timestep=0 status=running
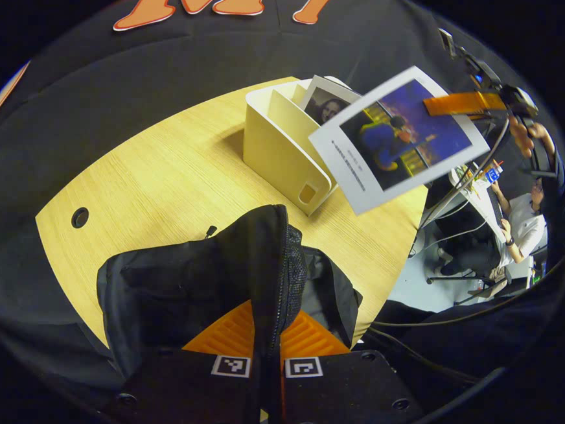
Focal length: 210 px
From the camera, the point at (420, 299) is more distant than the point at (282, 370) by 1261 millimetres.
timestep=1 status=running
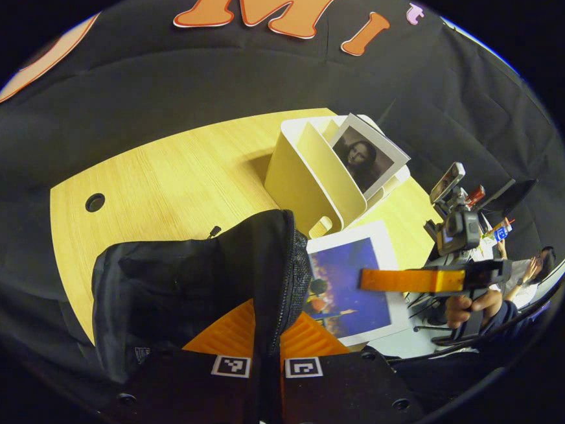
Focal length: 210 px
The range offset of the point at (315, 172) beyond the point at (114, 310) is 238 millimetres.
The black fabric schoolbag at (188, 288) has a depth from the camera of 294 millimetres.
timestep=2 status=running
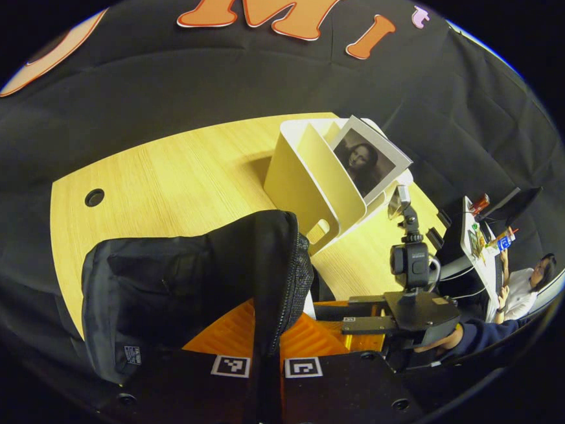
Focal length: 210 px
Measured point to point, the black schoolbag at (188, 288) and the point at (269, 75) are 641 millimetres apart.
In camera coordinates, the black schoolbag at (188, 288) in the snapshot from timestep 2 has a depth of 287 millimetres.
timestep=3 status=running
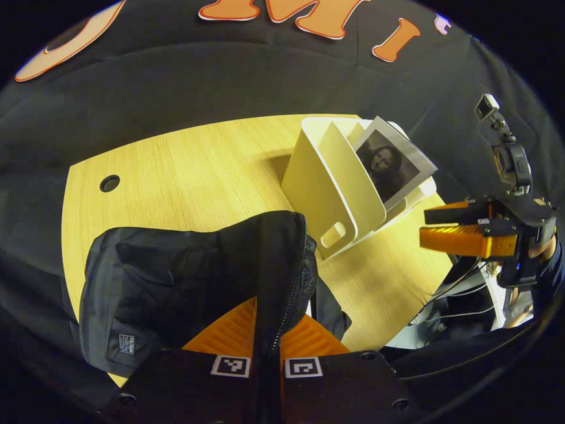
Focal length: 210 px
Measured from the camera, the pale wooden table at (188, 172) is 465 millimetres away.
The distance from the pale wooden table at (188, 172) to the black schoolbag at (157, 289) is 323 millimetres.
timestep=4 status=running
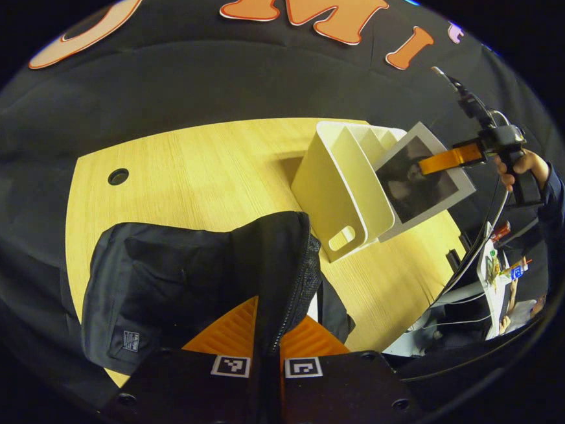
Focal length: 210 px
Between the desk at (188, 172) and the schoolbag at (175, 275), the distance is 293 millimetres.
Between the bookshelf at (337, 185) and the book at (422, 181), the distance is 163 millimetres.
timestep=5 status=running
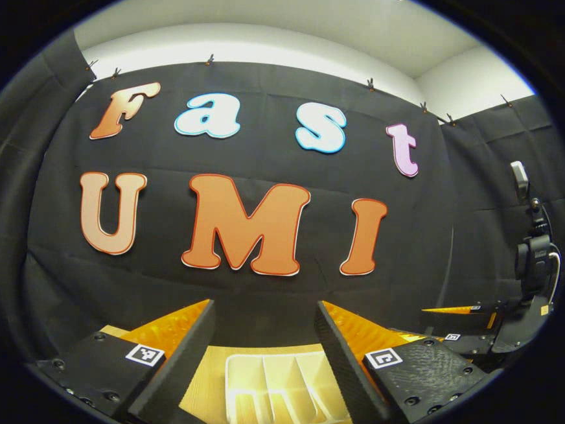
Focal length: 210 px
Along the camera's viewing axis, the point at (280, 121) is 657 millimetres out.
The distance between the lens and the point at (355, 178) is 685 millimetres.
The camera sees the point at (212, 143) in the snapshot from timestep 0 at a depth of 511 millimetres.
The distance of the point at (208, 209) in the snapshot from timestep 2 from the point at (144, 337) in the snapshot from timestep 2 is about 329 millimetres.
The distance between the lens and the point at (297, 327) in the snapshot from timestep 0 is 99 millimetres.
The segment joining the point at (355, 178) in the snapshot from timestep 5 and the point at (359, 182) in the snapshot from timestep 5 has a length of 21 millimetres.
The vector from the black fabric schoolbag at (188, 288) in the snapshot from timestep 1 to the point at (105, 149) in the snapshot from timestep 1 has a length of 489 millimetres.
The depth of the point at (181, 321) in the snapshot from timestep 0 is 258 millimetres.
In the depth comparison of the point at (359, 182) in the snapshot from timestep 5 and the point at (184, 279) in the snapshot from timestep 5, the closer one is the point at (184, 279) in the snapshot from timestep 5.
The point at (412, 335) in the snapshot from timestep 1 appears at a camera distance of 1191 millimetres.
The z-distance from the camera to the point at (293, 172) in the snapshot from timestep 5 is 644 millimetres.
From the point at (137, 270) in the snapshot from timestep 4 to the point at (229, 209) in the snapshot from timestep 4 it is 236 millimetres.
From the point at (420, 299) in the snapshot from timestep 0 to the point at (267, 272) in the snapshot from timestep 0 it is 1868 millimetres.
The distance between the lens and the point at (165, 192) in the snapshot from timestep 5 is 566 millimetres.
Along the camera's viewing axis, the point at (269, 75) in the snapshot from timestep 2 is 486 millimetres out.
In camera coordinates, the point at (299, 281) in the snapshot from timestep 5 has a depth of 622 millimetres.
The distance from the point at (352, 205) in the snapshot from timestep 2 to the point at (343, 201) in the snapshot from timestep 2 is 23 millimetres.
